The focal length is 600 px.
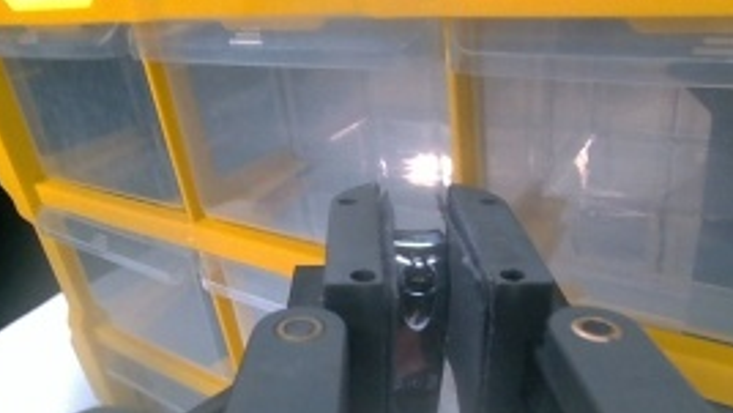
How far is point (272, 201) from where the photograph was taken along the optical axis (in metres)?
0.219

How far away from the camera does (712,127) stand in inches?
5.01

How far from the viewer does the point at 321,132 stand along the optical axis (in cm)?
19.0

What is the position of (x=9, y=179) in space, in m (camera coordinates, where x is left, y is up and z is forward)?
(0.188, 0.014, 0.309)

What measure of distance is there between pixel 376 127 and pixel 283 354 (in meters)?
0.117

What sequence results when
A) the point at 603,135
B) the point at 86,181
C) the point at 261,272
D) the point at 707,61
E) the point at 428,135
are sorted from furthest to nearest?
the point at 86,181
the point at 261,272
the point at 428,135
the point at 603,135
the point at 707,61

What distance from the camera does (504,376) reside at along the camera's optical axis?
81 mm

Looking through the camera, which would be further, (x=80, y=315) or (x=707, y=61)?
(x=80, y=315)

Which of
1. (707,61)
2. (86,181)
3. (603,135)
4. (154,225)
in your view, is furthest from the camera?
(86,181)

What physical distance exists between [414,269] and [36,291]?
1494 millimetres

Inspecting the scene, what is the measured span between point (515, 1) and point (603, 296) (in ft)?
0.276

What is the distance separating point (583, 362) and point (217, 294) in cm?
20.3

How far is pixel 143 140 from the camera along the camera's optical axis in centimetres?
24.5

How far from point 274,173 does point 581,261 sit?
0.351 feet

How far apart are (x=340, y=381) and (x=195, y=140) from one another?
7.14 inches

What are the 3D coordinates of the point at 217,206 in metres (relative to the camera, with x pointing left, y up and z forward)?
(0.060, 0.000, 0.238)

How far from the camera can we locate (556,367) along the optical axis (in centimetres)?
6.9

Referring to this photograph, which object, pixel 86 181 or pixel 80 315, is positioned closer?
pixel 86 181

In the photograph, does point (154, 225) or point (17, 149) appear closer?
point (154, 225)

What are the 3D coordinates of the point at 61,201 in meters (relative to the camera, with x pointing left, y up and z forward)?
(0.156, 0.003, 0.302)

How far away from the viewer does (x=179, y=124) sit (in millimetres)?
228

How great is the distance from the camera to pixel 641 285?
0.155 m

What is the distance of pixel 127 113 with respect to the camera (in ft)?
0.796
